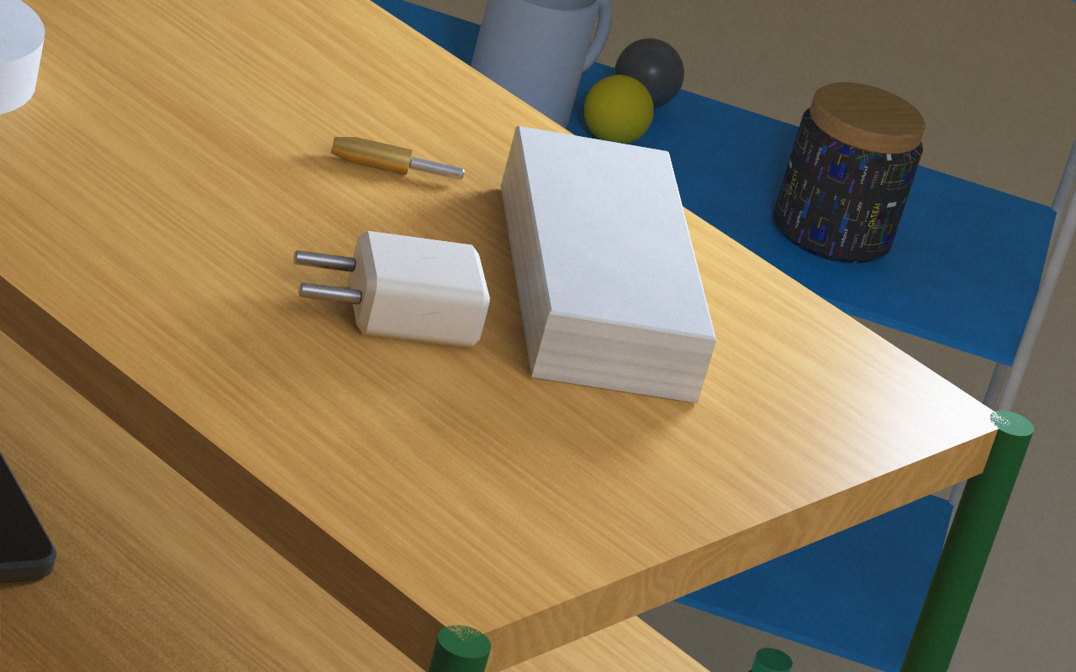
Distance from camera to the box at column 605, row 266: does it exceed 50 centimeters? -> Yes
Estimate how far from the lens the point at column 339, row 230 is. -> 107.4 centimeters
i need the depth for the plug at column 388, row 157 -> 111.1 centimeters
